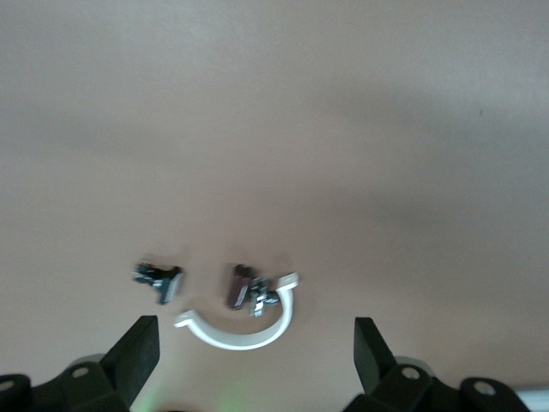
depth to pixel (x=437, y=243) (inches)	17.6
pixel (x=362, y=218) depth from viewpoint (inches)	17.2
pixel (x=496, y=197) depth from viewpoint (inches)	16.4
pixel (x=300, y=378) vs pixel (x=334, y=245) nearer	pixel (x=334, y=245)
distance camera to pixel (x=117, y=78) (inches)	14.9
